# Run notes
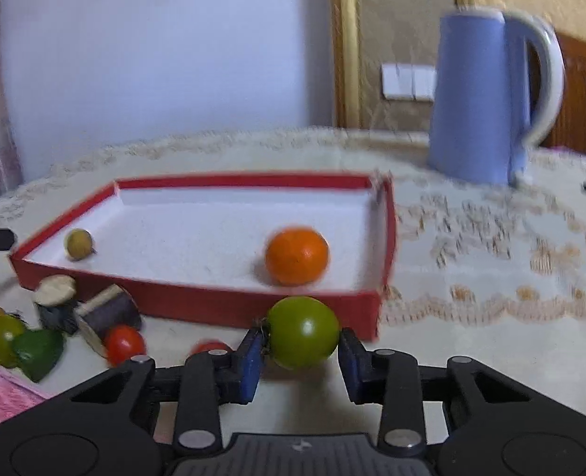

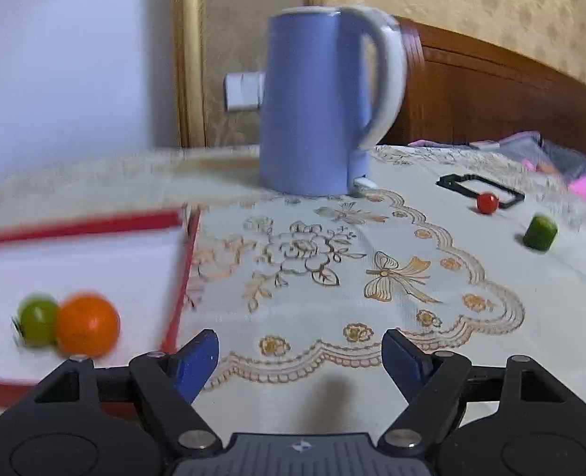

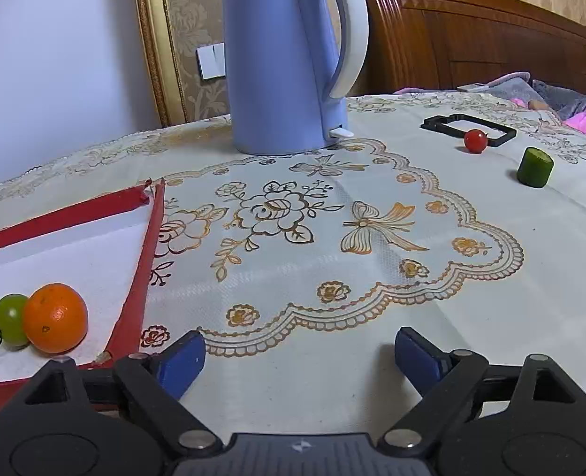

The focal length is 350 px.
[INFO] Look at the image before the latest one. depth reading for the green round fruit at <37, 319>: 175 millimetres
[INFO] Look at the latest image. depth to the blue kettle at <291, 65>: 347 millimetres
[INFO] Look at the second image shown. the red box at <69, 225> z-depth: 283 millimetres
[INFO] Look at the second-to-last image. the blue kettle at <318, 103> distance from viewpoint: 378 millimetres
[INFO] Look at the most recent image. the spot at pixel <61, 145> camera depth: 821 millimetres
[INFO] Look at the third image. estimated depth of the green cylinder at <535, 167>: 267 millimetres
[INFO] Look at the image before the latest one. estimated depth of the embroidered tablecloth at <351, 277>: 267 millimetres
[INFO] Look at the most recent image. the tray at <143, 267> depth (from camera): 186 millimetres
